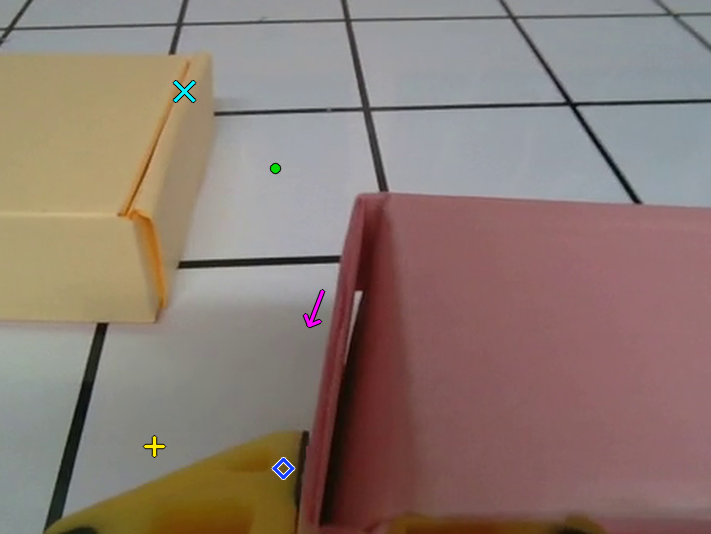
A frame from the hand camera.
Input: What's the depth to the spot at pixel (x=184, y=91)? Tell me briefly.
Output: Depth: 220 millimeters.
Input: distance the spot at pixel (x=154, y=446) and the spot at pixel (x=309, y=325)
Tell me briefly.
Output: 60 millimeters or so.
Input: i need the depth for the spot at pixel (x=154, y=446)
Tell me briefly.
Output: I'd say 168 millimeters.
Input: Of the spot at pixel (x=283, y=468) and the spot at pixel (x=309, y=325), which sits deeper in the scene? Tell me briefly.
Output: I think the spot at pixel (x=309, y=325).
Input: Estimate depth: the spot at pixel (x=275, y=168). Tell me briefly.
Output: Somewhere near 258 millimeters.
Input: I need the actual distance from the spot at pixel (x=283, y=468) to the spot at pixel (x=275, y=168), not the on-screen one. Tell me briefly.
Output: Roughly 193 millimeters in a straight line.
